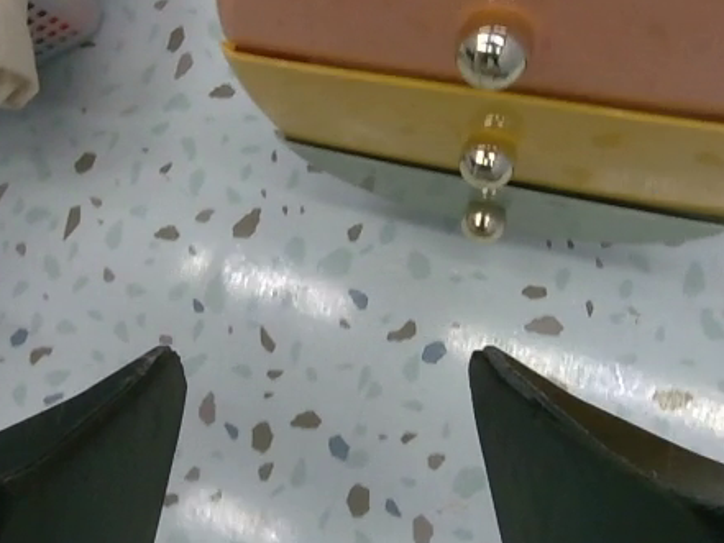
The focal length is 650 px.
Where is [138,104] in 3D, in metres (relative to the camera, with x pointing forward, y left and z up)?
(0.467, 0.164, 0.123)

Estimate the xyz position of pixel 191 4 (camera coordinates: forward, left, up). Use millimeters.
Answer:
(474, 127, 198)

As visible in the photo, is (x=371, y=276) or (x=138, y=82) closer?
(x=371, y=276)

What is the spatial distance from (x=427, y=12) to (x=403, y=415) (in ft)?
0.82

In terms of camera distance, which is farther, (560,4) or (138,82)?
(138,82)

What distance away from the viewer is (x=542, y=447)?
3.91 inches

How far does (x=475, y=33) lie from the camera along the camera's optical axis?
0.632 ft

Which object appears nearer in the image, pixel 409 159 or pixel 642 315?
pixel 409 159

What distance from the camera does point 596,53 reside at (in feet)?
0.64

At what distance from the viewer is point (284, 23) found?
22.7cm

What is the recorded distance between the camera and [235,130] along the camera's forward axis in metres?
0.45

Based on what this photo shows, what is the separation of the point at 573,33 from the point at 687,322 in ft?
0.77

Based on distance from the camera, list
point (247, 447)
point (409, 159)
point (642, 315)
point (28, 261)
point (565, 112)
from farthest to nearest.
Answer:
point (28, 261) → point (247, 447) → point (642, 315) → point (409, 159) → point (565, 112)

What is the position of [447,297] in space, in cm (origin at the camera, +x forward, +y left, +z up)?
(39.5, -5.1, -1.6)

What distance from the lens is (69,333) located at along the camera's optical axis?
0.44m

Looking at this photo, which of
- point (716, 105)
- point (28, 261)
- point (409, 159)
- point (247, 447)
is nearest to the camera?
point (716, 105)

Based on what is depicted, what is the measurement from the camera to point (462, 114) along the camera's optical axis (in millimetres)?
250

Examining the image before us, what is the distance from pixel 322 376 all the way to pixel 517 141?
20.2 cm

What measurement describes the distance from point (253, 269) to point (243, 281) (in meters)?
0.01

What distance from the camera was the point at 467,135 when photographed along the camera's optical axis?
0.27 meters

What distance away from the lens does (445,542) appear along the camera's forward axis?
369mm

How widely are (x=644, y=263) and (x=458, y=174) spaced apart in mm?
139

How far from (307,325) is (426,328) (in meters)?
0.07
